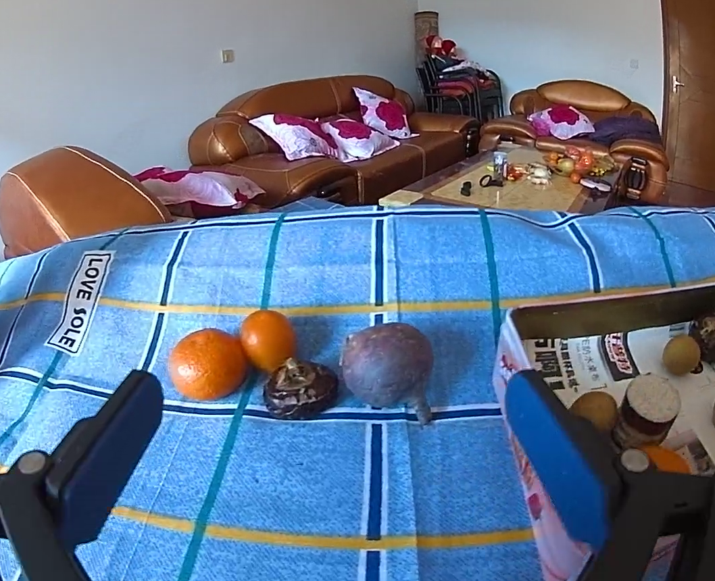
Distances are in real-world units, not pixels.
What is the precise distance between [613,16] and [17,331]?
4.448m

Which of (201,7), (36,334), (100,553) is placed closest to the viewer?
(100,553)

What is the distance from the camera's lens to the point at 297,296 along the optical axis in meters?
0.284

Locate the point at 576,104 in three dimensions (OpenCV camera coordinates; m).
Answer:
(1.932, -1.560, 2.967)

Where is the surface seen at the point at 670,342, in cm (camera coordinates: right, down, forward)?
(20.7, 3.9, 21.4)

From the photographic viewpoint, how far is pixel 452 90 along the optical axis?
11.125 ft

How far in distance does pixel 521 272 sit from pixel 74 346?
33.5 centimetres

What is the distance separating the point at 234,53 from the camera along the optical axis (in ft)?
7.514

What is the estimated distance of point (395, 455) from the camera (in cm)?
19.9

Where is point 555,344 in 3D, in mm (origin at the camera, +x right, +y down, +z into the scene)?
(125, 36, 239)

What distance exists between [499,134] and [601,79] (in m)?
1.396

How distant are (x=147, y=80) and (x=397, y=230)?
2310mm

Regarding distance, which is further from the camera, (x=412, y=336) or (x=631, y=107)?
(x=631, y=107)

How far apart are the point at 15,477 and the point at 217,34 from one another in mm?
2793

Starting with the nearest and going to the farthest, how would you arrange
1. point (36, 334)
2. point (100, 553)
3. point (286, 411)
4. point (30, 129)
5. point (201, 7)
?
point (100, 553)
point (286, 411)
point (36, 334)
point (30, 129)
point (201, 7)

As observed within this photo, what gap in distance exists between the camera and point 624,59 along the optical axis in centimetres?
282.2

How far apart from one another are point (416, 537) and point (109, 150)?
7.719 feet

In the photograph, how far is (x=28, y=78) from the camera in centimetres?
135.3

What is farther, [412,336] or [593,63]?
[593,63]

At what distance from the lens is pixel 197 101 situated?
2.213 meters

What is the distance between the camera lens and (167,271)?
0.293 metres

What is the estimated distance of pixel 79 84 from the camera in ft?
5.227

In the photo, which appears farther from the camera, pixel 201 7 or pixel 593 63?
pixel 593 63
